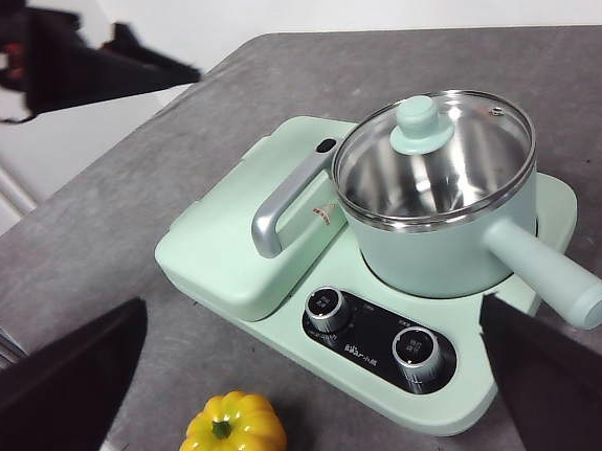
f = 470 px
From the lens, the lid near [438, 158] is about 36 centimetres away.
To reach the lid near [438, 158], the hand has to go right.
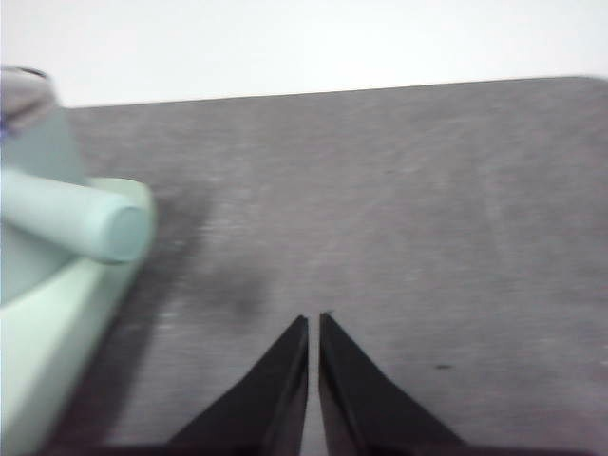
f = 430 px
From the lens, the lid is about 24 centimetres away.
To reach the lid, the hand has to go left.
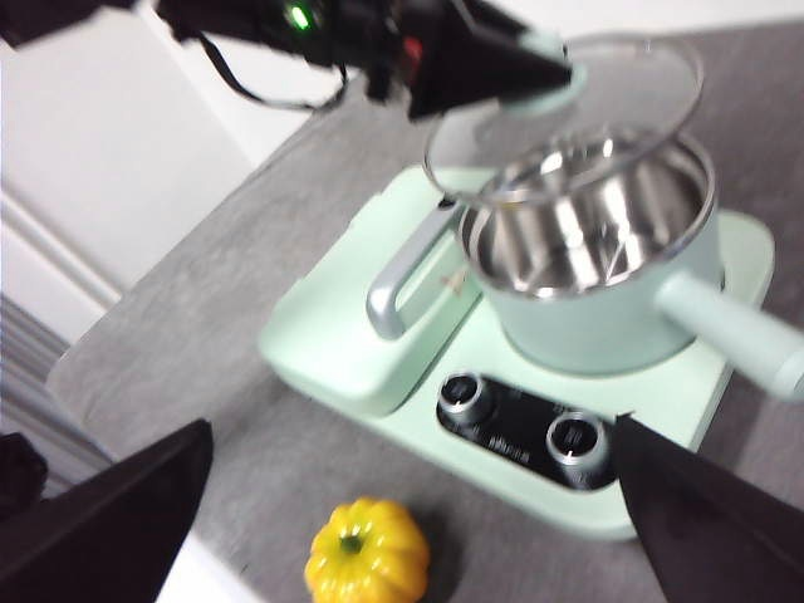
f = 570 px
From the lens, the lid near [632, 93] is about 32 centimetres away.
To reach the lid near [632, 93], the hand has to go right.
